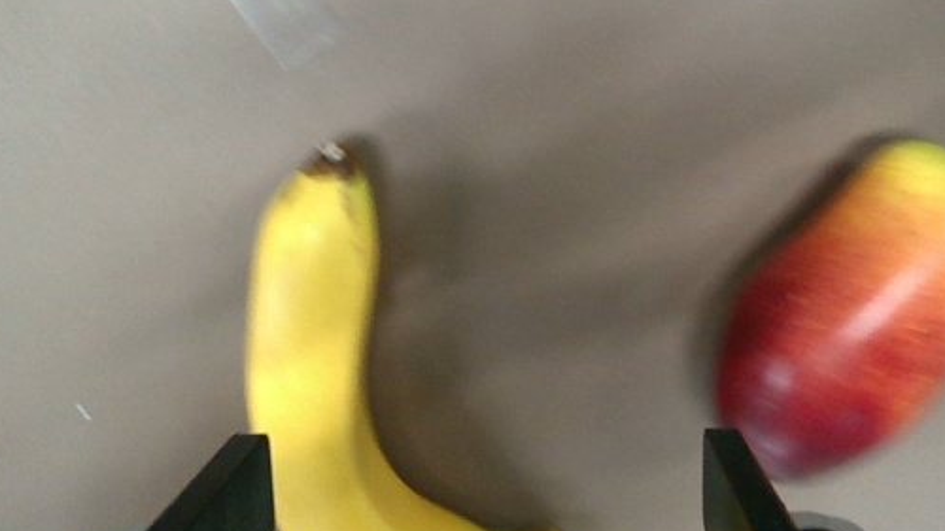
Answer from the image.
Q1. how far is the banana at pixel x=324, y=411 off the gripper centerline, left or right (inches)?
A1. left: 2.3in

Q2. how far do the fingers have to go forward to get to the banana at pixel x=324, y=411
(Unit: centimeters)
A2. 6.6cm

